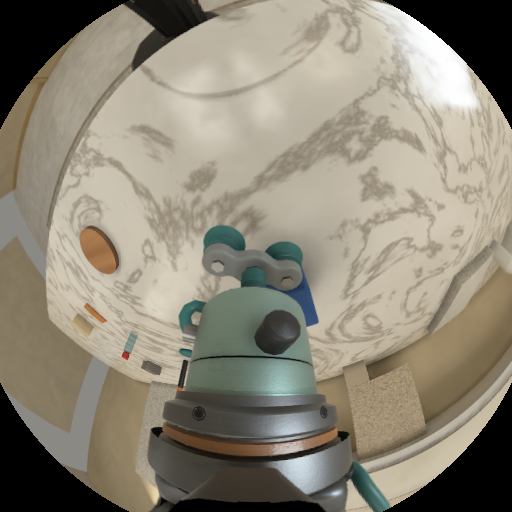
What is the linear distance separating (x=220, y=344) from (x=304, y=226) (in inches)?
7.05

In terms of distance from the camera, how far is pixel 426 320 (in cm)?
40.9

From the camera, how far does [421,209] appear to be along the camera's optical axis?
0.173 m

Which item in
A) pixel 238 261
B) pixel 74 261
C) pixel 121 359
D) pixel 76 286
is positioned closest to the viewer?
pixel 238 261

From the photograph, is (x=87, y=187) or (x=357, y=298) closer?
(x=87, y=187)

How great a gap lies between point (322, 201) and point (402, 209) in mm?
134

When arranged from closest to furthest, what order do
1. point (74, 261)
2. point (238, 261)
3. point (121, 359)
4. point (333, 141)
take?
point (238, 261)
point (333, 141)
point (74, 261)
point (121, 359)

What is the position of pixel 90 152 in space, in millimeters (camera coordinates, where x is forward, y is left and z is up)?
(126, 228, 143)

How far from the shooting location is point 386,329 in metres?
0.387

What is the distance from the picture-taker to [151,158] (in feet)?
0.486

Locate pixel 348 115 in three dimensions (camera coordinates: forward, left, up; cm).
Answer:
(12.0, -9.8, 14.8)

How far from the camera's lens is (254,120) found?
13.2 centimetres

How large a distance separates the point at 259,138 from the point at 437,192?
0.951 ft

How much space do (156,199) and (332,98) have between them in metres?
0.230

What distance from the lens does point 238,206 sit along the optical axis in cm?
18.7

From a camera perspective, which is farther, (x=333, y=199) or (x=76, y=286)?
(x=76, y=286)

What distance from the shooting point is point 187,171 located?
161 mm

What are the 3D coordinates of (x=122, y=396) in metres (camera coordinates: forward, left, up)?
(1.107, 1.601, -1.685)

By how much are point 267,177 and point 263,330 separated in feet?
0.528

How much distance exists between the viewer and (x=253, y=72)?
9.8 centimetres

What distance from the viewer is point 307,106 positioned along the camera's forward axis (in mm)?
120

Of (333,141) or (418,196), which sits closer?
(333,141)

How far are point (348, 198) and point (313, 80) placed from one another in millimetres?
142
